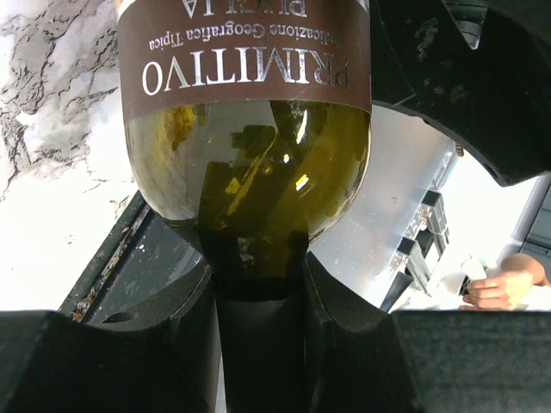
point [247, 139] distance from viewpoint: 7.6 centimetres.
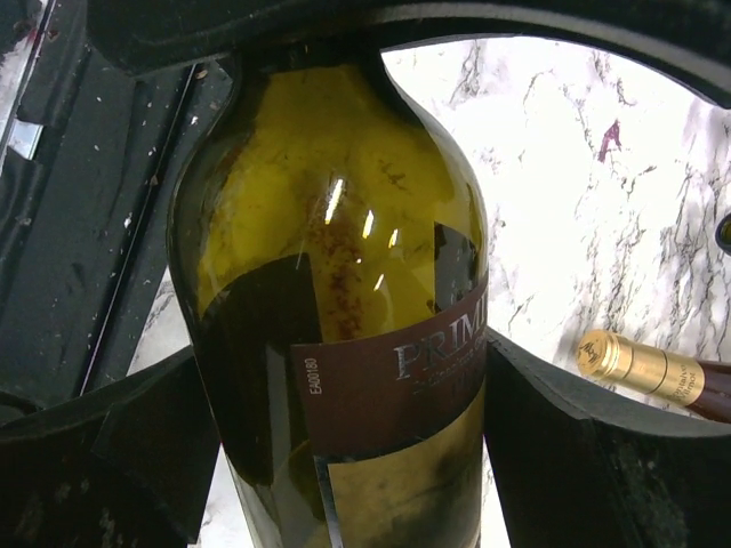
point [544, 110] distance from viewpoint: 25.7 centimetres.
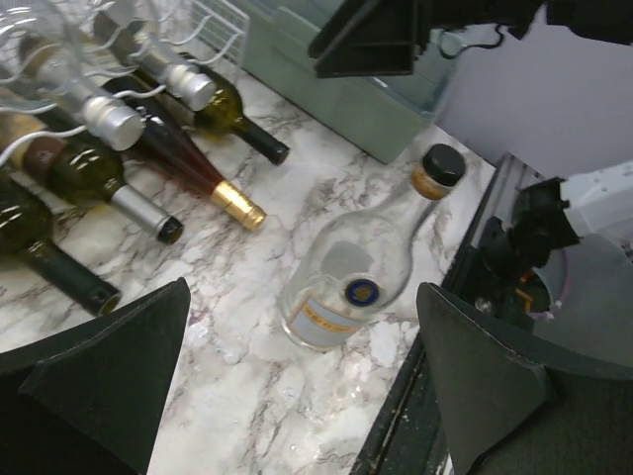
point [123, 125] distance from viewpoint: 29.3 centimetres.
